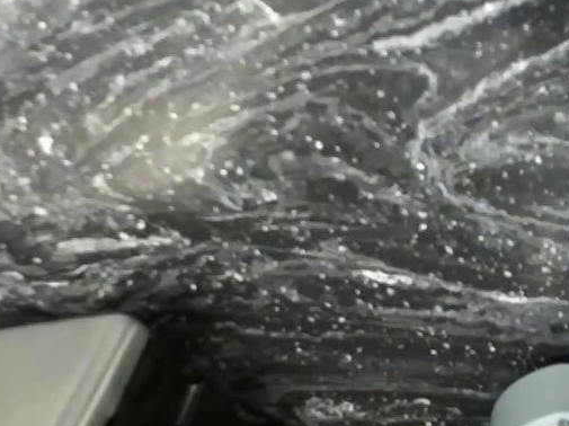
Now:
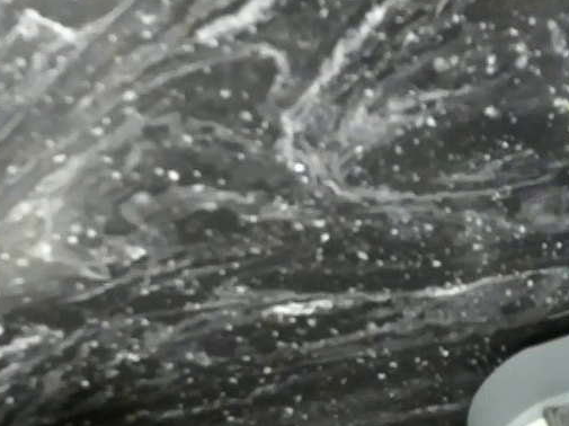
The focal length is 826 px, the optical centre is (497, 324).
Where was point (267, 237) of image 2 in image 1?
[376, 213]
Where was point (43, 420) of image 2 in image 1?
[150, 306]
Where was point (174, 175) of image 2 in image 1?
[319, 144]
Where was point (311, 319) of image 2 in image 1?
[390, 289]
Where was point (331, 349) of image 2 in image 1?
[399, 318]
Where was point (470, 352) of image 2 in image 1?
[513, 354]
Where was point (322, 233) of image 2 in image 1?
[422, 223]
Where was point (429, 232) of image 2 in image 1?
[509, 247]
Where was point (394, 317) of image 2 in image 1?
[459, 307]
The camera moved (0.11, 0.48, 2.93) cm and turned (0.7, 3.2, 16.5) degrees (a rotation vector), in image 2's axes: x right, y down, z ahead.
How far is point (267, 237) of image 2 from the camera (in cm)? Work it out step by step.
Same point in image 1: (376, 213)
Lens distortion: small
Without the rotation = (376, 213) rotated by (-0.7, -3.2, -16.5) degrees = (304, 268)
Parallax in x = 304 − 267 = 37 px
Pixels from centre = 304 − 497 = -193 px
Depth = (focal length × move right − pixels from centre × move ahead) ÷ parallax = (826 × 0.11 − (-193) × 2.93) ÷ 37 = (90.86 − (-565.49)) ÷ 37 = 656.35 ÷ 37 = 17.7 cm
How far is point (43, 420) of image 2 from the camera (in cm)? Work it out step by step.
Same point in image 1: (150, 306)
Lens distortion: small
Without the rotation = (150, 306) rotated by (-0.7, -3.2, -16.5) degrees = (106, 424)
Parallax in x = 106 − 43 = 63 px
Pixels from centre = 106 − 497 = -391 px
Depth = (focal length × move right − pixels from centre × move ahead) ÷ parallax = (826 × 0.11 − (-391) × 2.93) ÷ 63 = (90.86 − (-1145.63)) ÷ 63 = 1236.49 ÷ 63 = 19.6 cm
